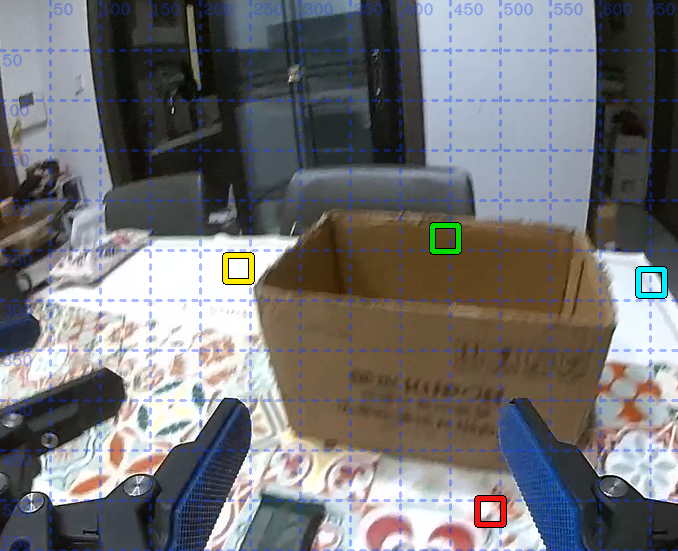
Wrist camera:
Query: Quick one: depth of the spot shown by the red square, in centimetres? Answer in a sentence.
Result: The spot shown by the red square sits 24.5 cm from the camera.
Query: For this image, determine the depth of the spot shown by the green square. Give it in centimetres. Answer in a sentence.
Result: Measured from the camera, the spot shown by the green square is 34.9 cm away.
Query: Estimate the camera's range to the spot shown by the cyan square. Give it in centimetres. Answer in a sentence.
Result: The distance between the lens and the spot shown by the cyan square is 47.8 cm.
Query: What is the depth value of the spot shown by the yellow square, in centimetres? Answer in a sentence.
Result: In this image, the depth of the spot shown by the yellow square is roughly 67.2 cm.
